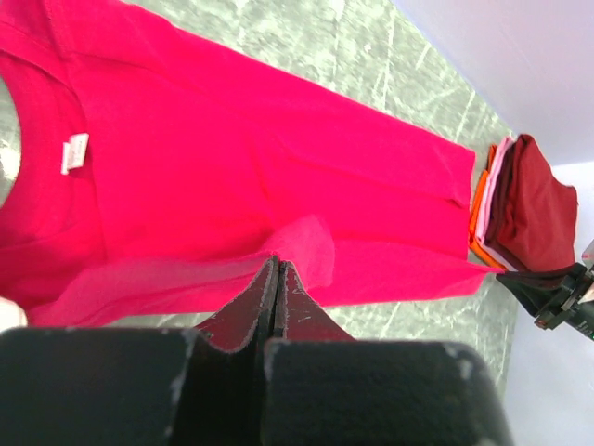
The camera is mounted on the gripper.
For the log: distance between point [136, 181] and point [425, 97]?
Options: 217 mm | 459 mm | 975 mm
Answer: 459 mm
Who is nearer to the camera, point [56, 91] or point [342, 150]?
Options: point [56, 91] | point [342, 150]
Answer: point [56, 91]
Say the depth of point [286, 106].
Options: 407 mm | 4031 mm | 1876 mm | 873 mm
Answer: 407 mm
Give me the depth of point [294, 198].
Options: 797 mm | 1517 mm | 220 mm | 419 mm
Answer: 419 mm
Tell me how far it is between point [96, 19] and point [56, 91].
Options: 65 mm | 37 mm | 21 mm
Answer: 65 mm
Checking: how far is point [136, 181] from my camera right now?
Options: 313 mm | 157 mm
Answer: 313 mm
